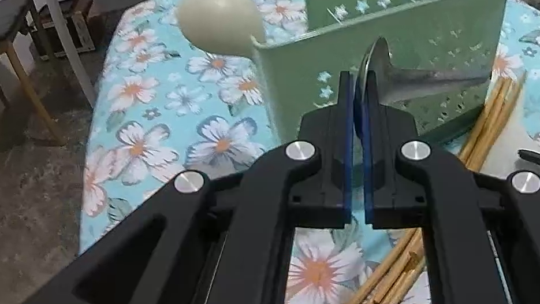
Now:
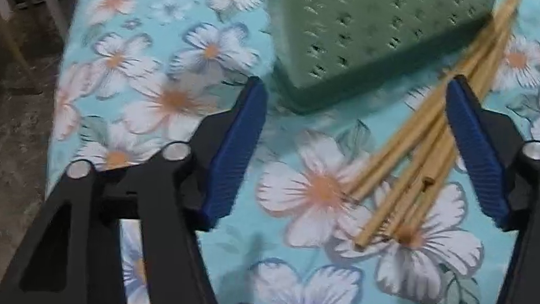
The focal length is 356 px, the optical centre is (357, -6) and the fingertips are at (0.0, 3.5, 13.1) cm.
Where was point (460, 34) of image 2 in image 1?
[459, 124]
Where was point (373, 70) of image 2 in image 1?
[365, 169]
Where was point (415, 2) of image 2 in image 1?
[401, 111]
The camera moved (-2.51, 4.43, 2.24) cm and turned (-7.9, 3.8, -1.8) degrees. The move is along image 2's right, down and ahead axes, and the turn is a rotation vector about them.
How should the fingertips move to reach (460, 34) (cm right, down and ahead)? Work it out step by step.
Match in image 1: (459, 124)
Lens distortion: too large to triangulate
Depth ≈ 27.6 cm
Right of the camera ≈ 8.3 cm
Down from the camera ≈ 3.2 cm
From the fingertips = (right, down, depth) - fingertips = (8.3, 3.2, 27.6) - (0.0, 3.5, 13.1) = (8.3, -0.3, 14.5) cm
Would the fingertips close on that exact spot? no
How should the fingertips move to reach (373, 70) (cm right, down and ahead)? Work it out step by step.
Match in image 1: (365, 169)
Lens distortion: too large to triangulate
Depth ≈ 23.8 cm
Right of the camera = (x - centre x) · depth / focal length = (373 - 357) · 23.8 / 356 = 1.1 cm
Down from the camera = (y - centre y) · depth / focal length = (70 - (-6)) · 23.8 / 356 = 5.1 cm
From the fingertips = (right, down, depth) - fingertips = (1.1, 5.1, 23.8) - (0.0, 3.5, 13.1) = (1.1, 1.6, 10.7) cm
Would the fingertips close on that exact spot? no
